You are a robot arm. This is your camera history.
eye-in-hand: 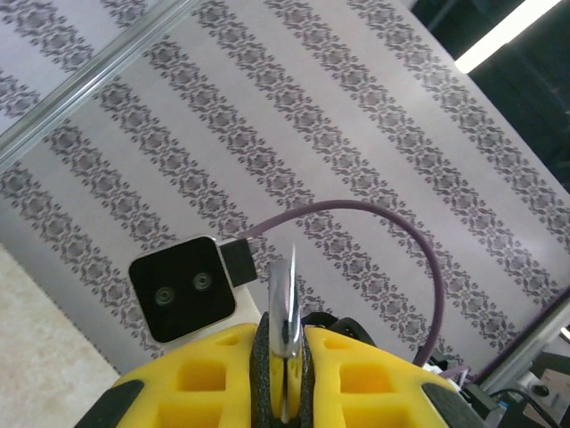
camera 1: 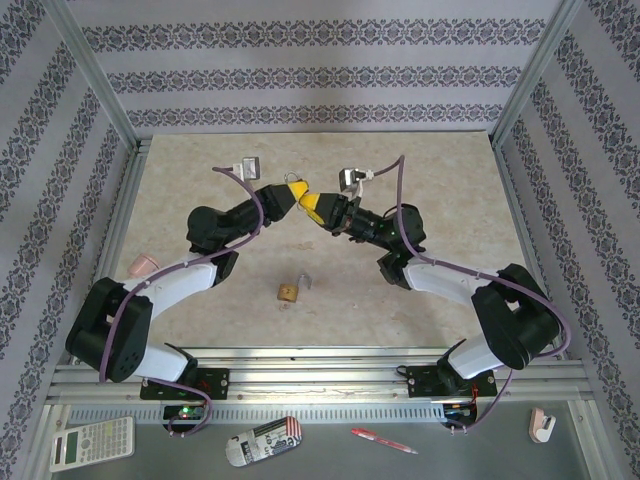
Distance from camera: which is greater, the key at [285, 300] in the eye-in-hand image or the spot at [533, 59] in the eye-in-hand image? The spot at [533, 59] in the eye-in-hand image is more distant.
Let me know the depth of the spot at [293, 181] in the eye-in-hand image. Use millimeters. The depth is 739 millimeters.
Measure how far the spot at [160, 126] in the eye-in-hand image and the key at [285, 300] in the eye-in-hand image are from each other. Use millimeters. They're about 728 millimeters apart.
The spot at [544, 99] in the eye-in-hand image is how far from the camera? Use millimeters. It's about 2459 millimeters away.
